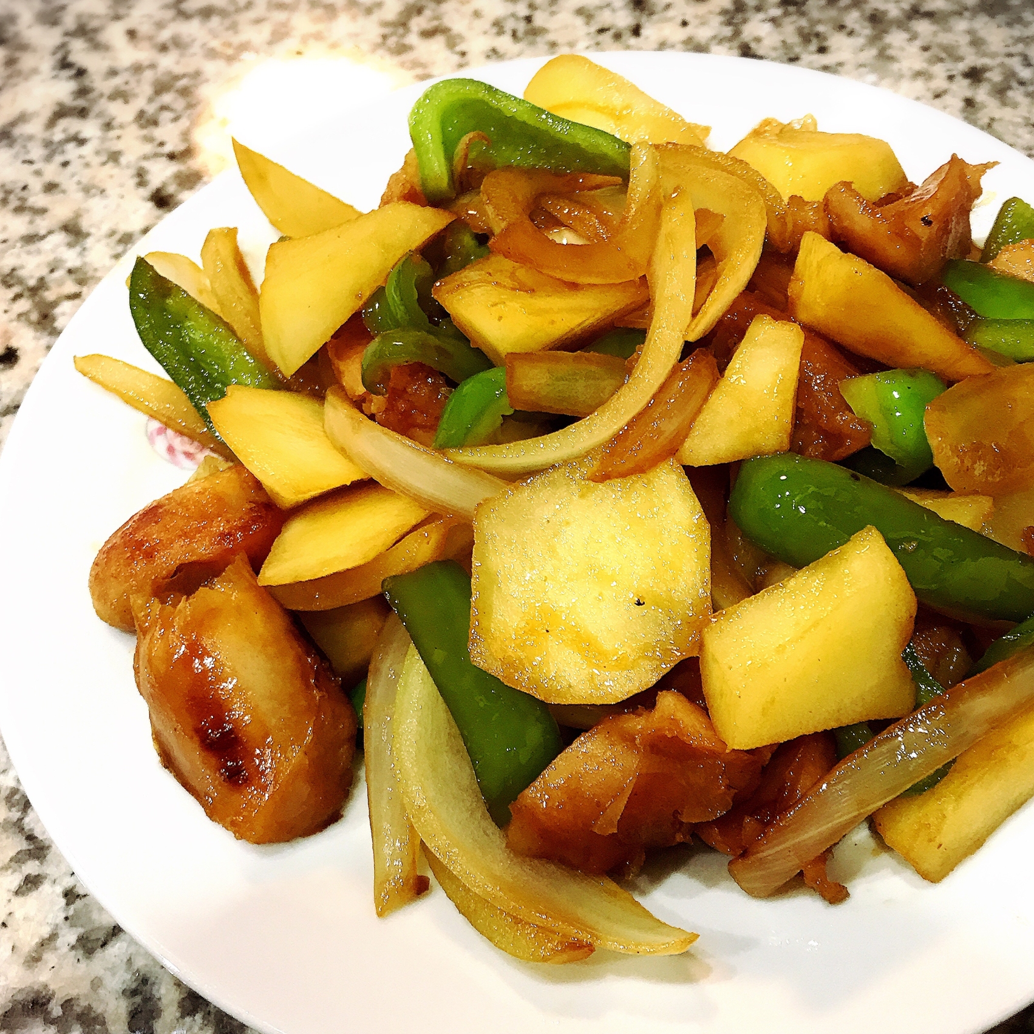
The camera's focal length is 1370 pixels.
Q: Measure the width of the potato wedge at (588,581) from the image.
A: Roughly 4.1 centimeters
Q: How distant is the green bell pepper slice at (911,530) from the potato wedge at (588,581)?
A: Roughly 5.7 centimeters
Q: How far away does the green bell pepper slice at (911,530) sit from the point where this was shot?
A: Roughly 24.1 centimeters
